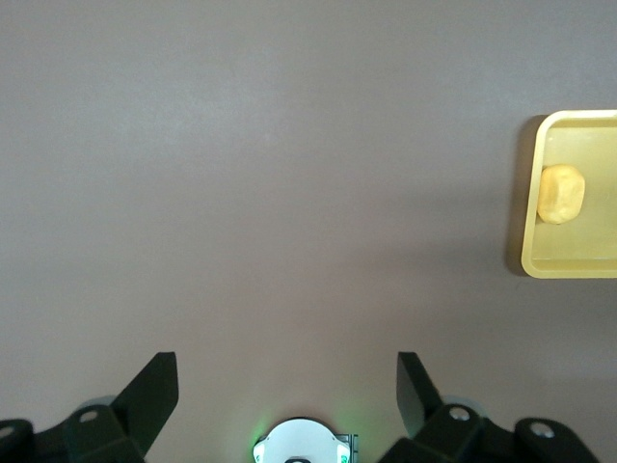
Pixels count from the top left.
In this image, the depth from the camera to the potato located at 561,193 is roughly 55.7 centimeters.
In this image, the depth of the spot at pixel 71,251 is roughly 65.8 centimeters.
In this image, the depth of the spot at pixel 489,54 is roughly 55.5 centimeters.
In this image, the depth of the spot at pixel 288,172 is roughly 60.8 centimeters.
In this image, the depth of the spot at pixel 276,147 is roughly 60.1 centimeters.
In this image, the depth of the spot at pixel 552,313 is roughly 63.8 centimeters.
